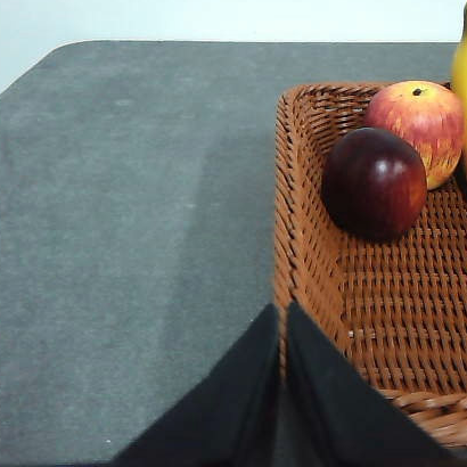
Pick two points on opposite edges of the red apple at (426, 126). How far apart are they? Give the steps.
Real span ≈ 6.7 cm
Opposite edges: (387, 87), (458, 158)
Span in pixels = √((458 - 387)² + (158 - 87)²) = 100 px
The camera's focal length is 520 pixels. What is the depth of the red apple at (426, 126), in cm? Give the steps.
Depth = focal length · real span / span in pixels = 520 · 6.7 / 100 = 34.8 cm
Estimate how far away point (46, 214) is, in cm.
35.7
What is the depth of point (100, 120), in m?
0.485
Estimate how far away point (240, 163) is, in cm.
41.9
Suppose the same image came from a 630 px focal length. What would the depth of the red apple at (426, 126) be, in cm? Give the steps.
Depth = focal length · real span / span in pixels = 630 · 6.7 / 100 = 42.2 cm
